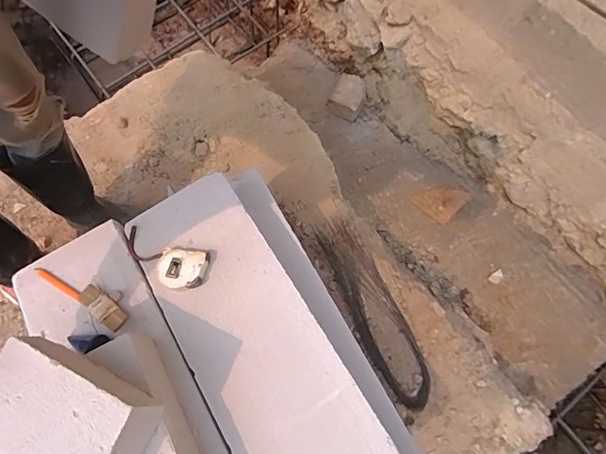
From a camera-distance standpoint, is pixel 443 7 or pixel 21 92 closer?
pixel 21 92

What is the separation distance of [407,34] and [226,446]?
3.862 feet

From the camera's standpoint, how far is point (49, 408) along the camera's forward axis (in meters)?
0.404

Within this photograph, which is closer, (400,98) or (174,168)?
(174,168)

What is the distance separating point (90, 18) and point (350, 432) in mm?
710

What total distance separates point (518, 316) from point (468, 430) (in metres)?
0.510

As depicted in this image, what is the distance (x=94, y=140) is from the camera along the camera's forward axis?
3.614ft

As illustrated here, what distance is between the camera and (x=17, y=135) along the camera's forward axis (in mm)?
619

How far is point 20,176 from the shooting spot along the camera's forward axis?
2.400 ft

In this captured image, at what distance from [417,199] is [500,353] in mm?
497

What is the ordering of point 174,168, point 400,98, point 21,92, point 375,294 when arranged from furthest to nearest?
point 400,98 > point 174,168 > point 375,294 > point 21,92

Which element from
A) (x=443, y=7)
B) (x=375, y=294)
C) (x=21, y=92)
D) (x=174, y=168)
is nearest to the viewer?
(x=21, y=92)

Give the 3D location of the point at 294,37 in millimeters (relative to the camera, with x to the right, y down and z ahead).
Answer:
(-39, -698, 1554)

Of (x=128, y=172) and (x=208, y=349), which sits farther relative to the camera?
(x=128, y=172)

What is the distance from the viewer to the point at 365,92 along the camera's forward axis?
4.825 feet

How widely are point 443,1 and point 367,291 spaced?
2.653 ft

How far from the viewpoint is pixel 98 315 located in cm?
60.3

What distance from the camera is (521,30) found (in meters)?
1.106

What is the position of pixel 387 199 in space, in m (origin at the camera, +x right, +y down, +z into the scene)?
(0.260, -0.088, 1.359)

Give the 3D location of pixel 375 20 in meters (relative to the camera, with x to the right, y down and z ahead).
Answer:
(0.213, -0.631, 1.316)

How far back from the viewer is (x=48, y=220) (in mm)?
1018

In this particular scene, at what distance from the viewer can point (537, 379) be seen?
4.024 feet

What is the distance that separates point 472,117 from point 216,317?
976 mm
